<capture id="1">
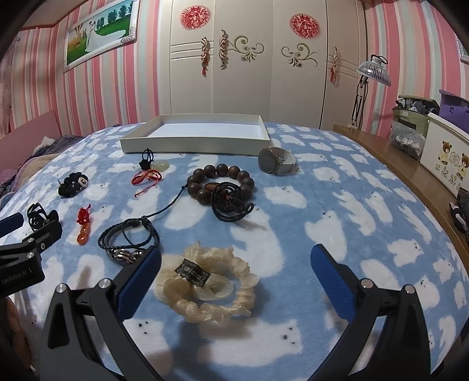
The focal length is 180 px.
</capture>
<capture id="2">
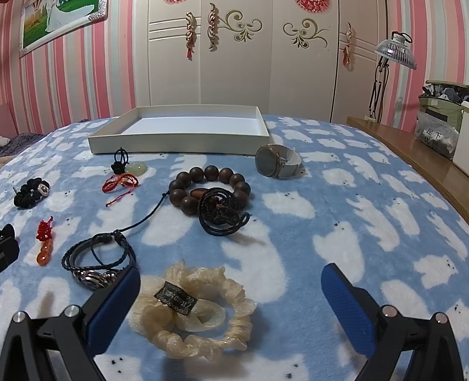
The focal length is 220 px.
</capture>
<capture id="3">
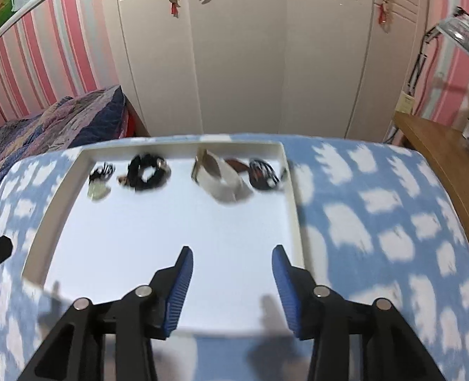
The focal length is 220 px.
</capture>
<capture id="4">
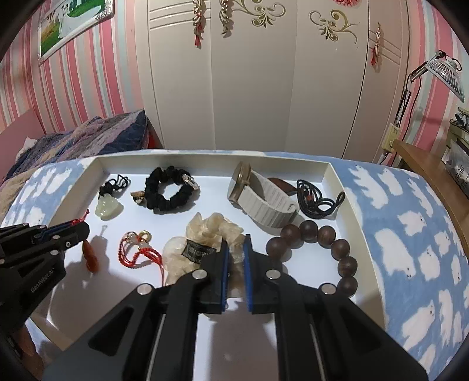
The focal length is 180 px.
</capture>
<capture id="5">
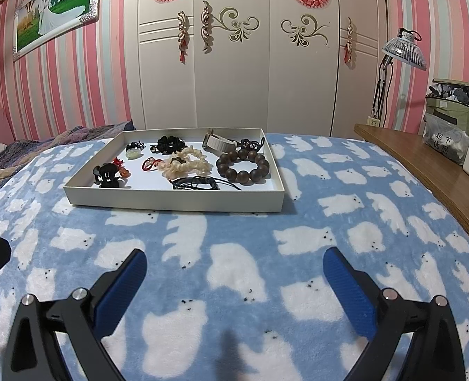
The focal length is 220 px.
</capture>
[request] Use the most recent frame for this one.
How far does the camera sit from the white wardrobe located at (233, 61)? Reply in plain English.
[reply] The white wardrobe located at (233, 61) lies at roughly 97.5 cm from the camera.
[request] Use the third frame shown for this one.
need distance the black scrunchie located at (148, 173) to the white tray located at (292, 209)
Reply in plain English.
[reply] The straight-line distance between the black scrunchie located at (148, 173) and the white tray located at (292, 209) is 20.8 cm.
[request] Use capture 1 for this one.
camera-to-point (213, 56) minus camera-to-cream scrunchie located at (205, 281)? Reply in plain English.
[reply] Point (213, 56) is more remote from the camera than the cream scrunchie located at (205, 281) by 82.1 cm.
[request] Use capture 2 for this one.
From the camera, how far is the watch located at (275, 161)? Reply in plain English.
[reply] Seen from the camera, the watch located at (275, 161) lies at a depth of 27.9 cm.
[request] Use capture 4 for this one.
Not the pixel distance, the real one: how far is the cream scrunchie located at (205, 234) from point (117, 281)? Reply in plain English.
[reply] In the real scene, the cream scrunchie located at (205, 234) and point (117, 281) are separated by 10.6 cm, point to point.
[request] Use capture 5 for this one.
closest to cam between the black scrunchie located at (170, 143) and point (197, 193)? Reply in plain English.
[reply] Checking the black scrunchie located at (170, 143) against point (197, 193), the one with less depth is point (197, 193).
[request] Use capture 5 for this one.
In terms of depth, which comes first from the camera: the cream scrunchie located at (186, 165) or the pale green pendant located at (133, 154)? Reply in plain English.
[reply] Of the cream scrunchie located at (186, 165) and the pale green pendant located at (133, 154), the lower depth value goes to the cream scrunchie.
